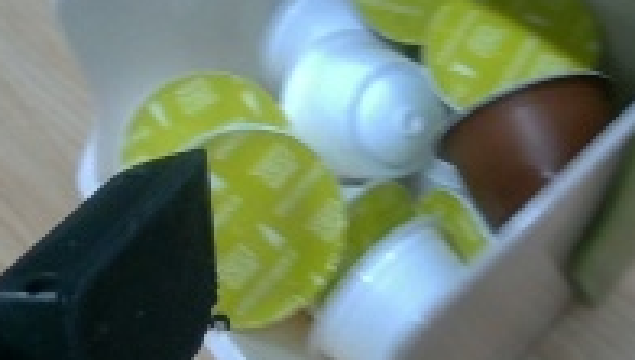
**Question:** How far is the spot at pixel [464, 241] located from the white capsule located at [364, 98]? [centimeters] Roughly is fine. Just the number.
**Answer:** 5

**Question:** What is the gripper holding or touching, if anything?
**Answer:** The black gripper part is right by a yellow-green lid, but it isn't clear whether it is touching or holding it.

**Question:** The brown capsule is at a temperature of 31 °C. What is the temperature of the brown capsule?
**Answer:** 31 °C

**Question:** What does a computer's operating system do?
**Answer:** It manages the computer's hardware and lets other programs run on it.

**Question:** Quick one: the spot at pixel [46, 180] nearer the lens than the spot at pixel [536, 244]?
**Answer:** No

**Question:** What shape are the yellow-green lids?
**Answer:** Round, like flat discs

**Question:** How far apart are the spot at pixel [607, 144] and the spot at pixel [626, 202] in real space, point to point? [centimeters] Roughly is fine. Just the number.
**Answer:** 4

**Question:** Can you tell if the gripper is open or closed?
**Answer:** Not clearly; only one black part is visible

